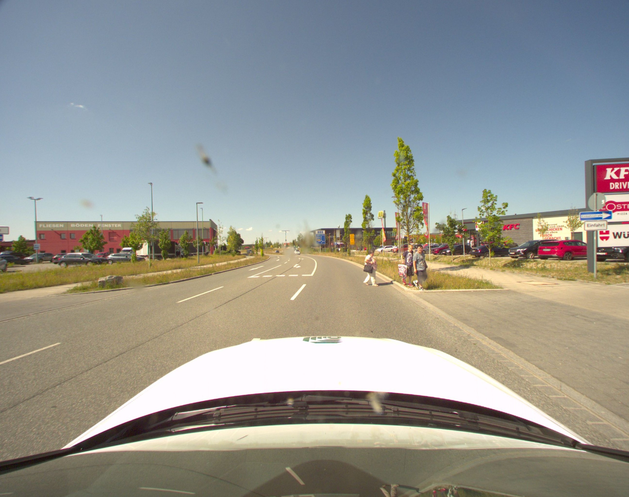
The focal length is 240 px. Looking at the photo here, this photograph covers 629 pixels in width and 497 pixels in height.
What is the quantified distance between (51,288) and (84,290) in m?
2.72

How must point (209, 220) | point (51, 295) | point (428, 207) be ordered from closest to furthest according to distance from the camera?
point (51, 295), point (428, 207), point (209, 220)

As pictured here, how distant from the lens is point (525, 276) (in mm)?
9549

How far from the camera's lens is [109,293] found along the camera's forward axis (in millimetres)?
10016

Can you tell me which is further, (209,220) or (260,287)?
(209,220)

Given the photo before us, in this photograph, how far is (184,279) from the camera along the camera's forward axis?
1362 centimetres

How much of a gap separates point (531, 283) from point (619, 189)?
5746mm

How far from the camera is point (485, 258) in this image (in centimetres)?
2468

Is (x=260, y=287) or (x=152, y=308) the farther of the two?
(x=260, y=287)

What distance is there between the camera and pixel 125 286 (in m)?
11.2

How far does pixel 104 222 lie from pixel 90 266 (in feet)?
225

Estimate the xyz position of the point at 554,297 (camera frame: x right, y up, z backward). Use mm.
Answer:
(6103, -1285, -6109)

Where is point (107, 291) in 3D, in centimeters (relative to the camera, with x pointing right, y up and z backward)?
(-920, -190, -1026)

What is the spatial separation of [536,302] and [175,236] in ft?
296

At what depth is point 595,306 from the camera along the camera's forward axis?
5158mm

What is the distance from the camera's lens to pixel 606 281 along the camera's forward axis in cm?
757

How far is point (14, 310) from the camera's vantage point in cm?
729

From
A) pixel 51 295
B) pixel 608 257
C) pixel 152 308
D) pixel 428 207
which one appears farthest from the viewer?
pixel 428 207

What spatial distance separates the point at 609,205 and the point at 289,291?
1283cm

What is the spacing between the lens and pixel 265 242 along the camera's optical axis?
52437mm

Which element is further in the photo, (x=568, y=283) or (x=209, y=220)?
(x=209, y=220)

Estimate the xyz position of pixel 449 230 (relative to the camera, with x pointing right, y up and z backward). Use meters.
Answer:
(13.00, 1.67, -23.49)

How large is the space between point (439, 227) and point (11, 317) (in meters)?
27.6
